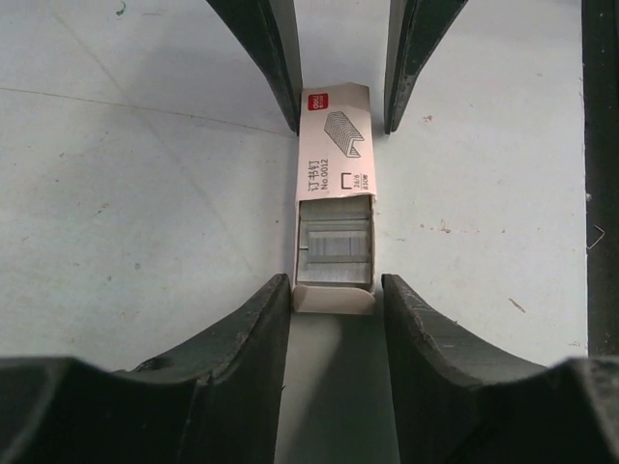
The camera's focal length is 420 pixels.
depth to the point at (110, 173): 19 centimetres
depth to the point at (509, 147): 18 centimetres
depth to the point at (334, 435): 13 centimetres
depth to the point at (44, 323): 16 centimetres
depth to the point at (492, 155): 18 centimetres
depth to the point at (293, 330): 15 centimetres
the point at (298, 297) camera distance: 14 centimetres
